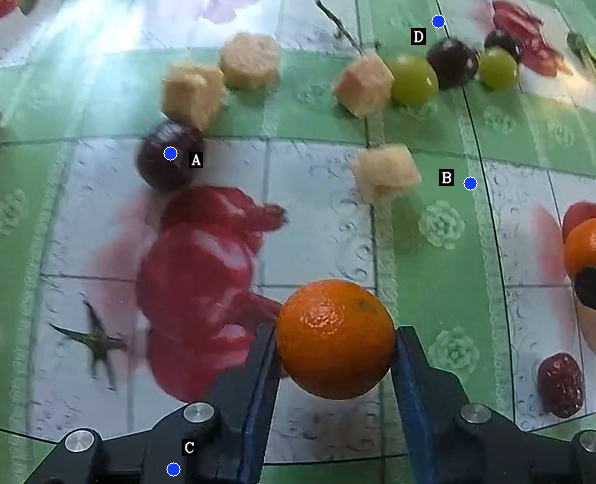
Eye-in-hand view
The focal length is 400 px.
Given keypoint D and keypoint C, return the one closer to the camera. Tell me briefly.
Going with keypoint C.

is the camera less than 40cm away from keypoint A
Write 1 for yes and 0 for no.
1

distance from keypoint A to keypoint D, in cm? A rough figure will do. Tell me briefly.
Roughly 20cm.

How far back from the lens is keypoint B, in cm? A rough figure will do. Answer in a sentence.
It's roughly 18cm from the lens.

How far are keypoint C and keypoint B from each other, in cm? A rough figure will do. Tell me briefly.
Approximately 18cm.

